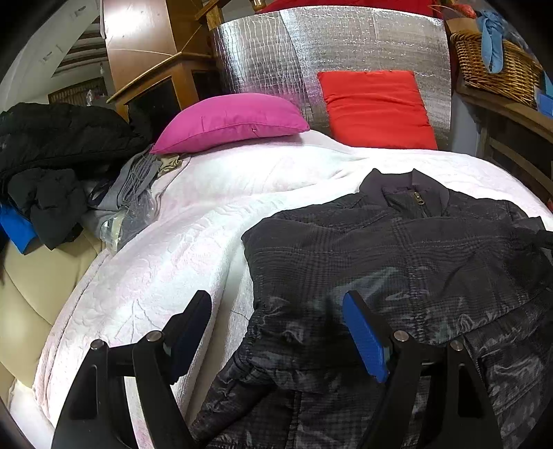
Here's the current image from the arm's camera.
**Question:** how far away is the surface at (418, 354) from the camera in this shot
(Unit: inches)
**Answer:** 2.2 in.

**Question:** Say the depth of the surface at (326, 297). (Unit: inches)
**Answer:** 6.2 in.

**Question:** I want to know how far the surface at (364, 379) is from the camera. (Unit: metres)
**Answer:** 0.116 m.

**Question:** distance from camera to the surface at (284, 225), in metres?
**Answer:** 0.248 m.

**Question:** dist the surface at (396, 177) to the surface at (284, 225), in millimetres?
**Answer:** 263 mm.

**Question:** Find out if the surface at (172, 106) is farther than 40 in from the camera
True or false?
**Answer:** False.

